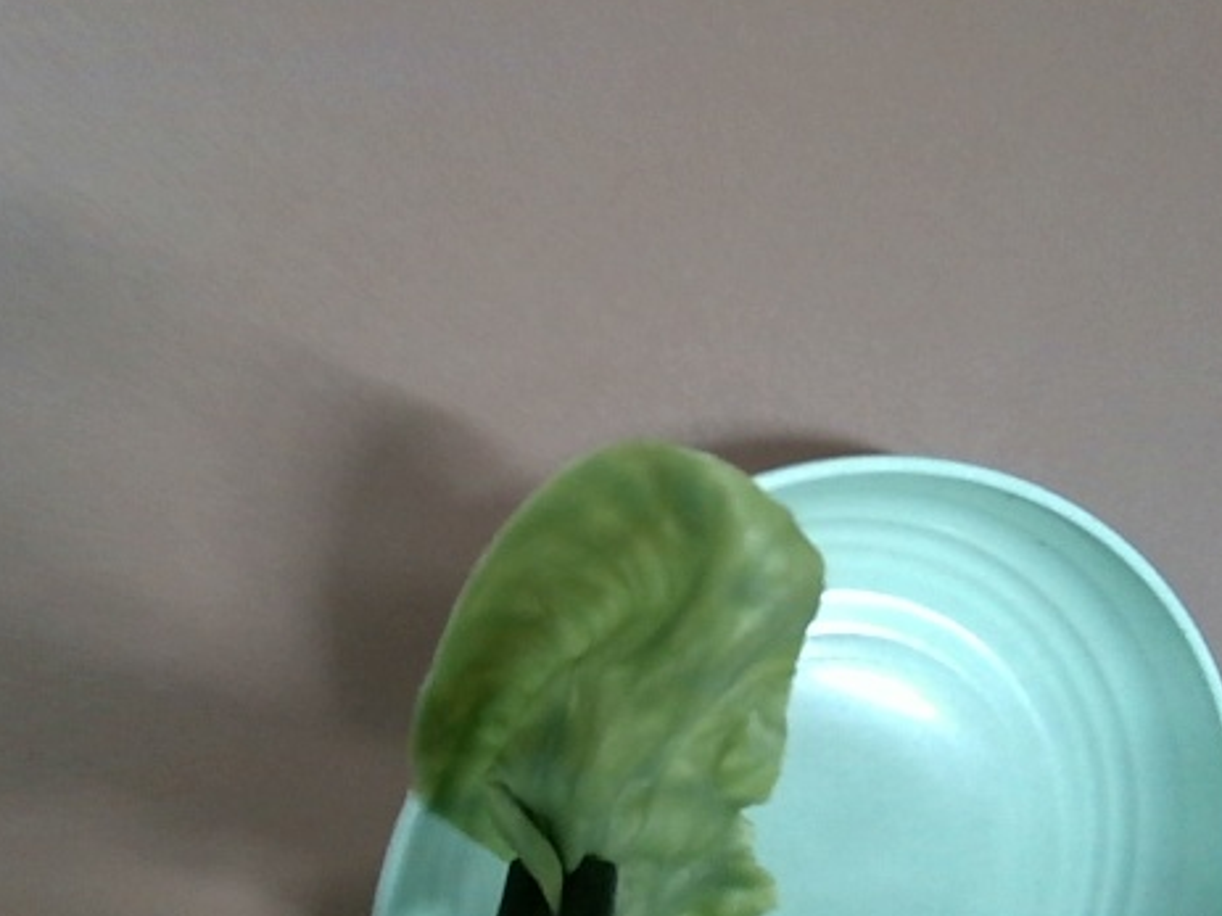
Question: If you ran np.flipud on the photo, which side would the mint green plate near [1001, 824] appear on, left or right?
(A) right
(B) left
Answer: A

Question: If the camera turned away from the mint green plate near [1001, 824] by mistake, from which edge of the view would the mint green plate near [1001, 824] leave, right or left?
(A) right
(B) left
Answer: A

